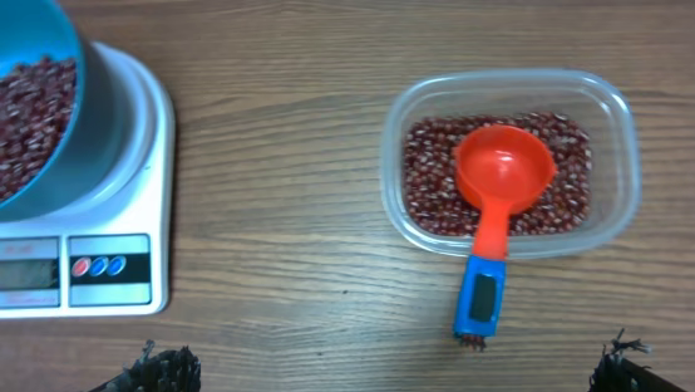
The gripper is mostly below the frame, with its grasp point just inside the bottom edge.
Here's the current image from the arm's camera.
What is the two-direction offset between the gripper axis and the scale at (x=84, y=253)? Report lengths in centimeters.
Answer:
Left 24.6 centimeters / down 8.0 centimeters.
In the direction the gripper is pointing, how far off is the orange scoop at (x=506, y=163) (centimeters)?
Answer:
About 22.0 centimeters.
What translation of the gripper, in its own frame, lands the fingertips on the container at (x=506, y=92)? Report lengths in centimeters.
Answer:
Right 7.2 centimeters / up 3.8 centimeters / forward 21.6 centimeters.
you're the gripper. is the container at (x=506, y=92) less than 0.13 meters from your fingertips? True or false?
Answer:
False.
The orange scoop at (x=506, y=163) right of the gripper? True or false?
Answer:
True.
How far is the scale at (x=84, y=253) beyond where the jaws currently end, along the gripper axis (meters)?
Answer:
About 0.203 meters.
